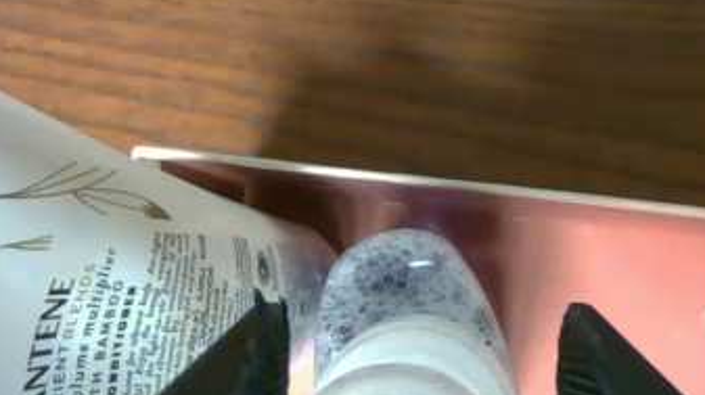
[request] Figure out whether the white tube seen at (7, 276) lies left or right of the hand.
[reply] left
